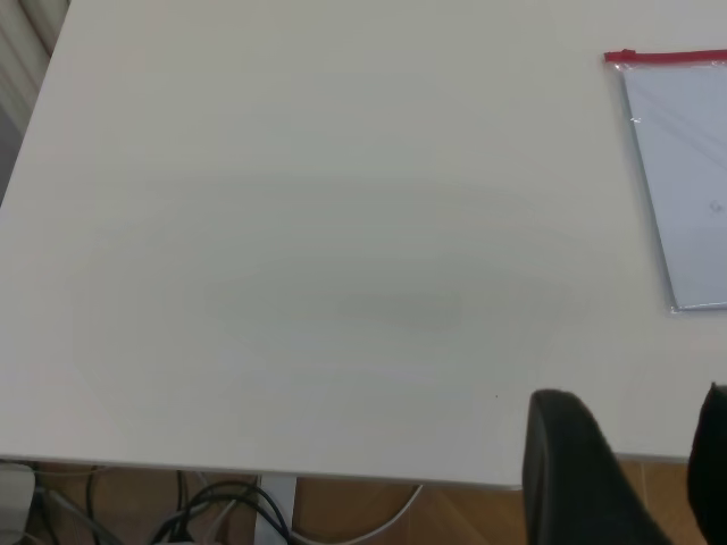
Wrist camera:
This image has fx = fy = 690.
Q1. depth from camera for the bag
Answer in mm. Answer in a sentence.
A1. Relative to the camera, the bag sits at a depth of 534 millimetres.

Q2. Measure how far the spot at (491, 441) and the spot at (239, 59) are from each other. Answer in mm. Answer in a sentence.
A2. Measured in 3D, the distance from the spot at (491, 441) to the spot at (239, 59) is 377 millimetres.

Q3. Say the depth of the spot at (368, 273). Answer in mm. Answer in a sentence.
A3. As far as I can tell, the spot at (368, 273) is 510 millimetres from the camera.

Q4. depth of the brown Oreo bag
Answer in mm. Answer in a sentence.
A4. No brown Oreo bag in view, so I can't say.

